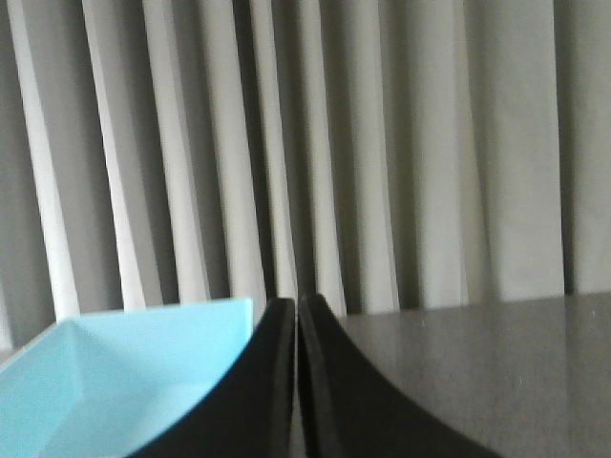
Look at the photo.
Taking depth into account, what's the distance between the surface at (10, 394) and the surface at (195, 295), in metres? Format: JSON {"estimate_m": 0.372}
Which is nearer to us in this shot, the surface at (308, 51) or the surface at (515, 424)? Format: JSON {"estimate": "surface at (515, 424)"}
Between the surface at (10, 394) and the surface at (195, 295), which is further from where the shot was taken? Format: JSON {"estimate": "surface at (195, 295)"}
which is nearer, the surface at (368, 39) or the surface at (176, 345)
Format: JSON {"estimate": "surface at (176, 345)"}
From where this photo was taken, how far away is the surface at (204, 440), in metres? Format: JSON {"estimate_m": 0.062}
